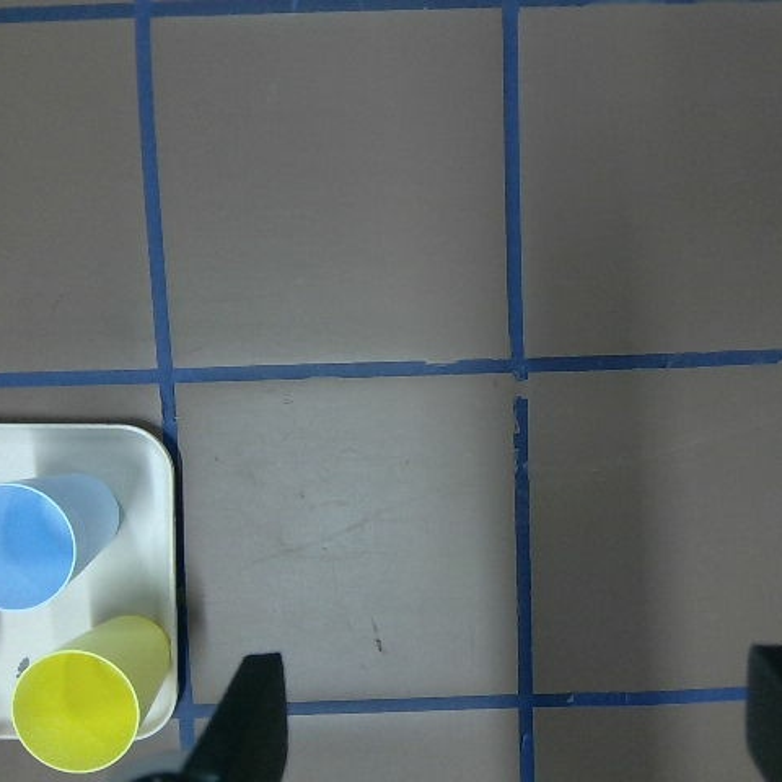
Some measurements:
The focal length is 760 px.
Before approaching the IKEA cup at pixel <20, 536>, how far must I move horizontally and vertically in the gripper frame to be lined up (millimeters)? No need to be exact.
293 mm to the left, 71 mm down
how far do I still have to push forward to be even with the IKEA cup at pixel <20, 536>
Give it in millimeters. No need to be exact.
316 mm
